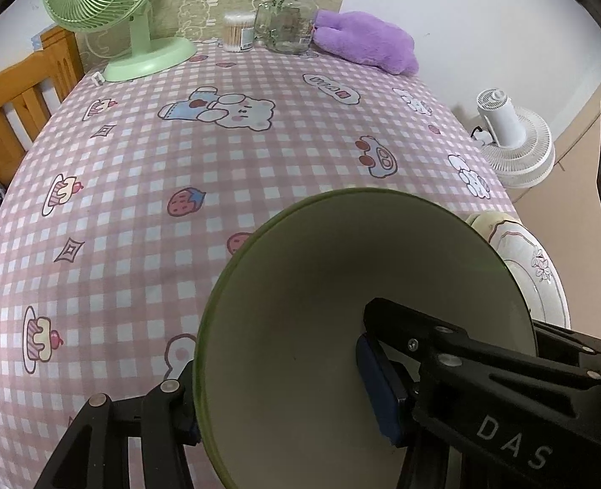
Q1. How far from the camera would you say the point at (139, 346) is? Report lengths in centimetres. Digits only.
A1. 13.4

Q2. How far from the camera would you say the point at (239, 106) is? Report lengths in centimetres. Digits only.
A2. 26.6

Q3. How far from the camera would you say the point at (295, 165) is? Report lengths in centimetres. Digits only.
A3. 23.1

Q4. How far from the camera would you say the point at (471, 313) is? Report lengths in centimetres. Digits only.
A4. 9.7

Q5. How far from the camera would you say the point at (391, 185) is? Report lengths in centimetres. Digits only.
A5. 24.4

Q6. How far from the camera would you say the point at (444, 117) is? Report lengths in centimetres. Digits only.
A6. 37.7

